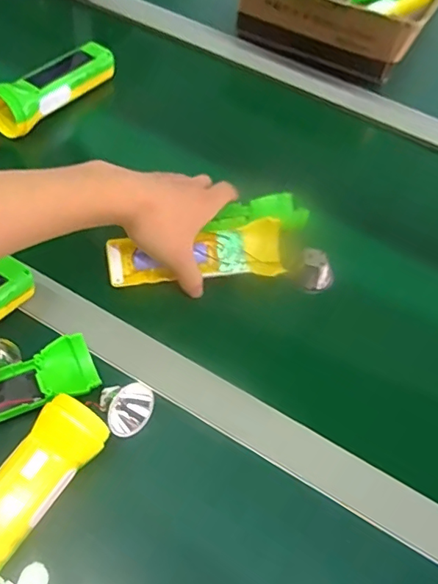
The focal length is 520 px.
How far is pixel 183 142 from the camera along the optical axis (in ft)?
3.587

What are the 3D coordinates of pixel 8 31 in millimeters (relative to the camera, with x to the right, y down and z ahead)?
(-322, -390, 811)

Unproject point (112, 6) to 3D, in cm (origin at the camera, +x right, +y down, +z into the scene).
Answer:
(-15.8, -40.4, 79.1)

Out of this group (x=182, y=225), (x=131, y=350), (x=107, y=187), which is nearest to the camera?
(x=107, y=187)

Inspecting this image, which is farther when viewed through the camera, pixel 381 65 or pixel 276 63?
pixel 276 63

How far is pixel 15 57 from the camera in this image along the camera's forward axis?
817 millimetres

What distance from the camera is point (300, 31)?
0.715 metres

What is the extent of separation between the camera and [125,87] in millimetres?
1067

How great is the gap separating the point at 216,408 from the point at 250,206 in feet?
0.712

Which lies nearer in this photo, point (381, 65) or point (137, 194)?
point (137, 194)

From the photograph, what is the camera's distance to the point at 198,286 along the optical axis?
476 mm

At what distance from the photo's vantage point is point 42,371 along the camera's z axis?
1.323ft

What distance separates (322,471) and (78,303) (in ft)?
1.048

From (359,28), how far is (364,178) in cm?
20.7

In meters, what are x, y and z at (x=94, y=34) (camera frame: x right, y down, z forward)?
(-0.206, -0.410, 0.880)

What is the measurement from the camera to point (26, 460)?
0.332 m

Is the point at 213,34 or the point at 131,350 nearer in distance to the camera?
the point at 131,350

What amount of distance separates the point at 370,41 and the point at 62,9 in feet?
1.460

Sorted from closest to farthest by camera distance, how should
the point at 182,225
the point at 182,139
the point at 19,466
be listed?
the point at 19,466 < the point at 182,225 < the point at 182,139

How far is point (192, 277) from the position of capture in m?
0.462

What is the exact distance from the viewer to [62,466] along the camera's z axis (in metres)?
0.335

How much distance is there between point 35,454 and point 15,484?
0.077 ft
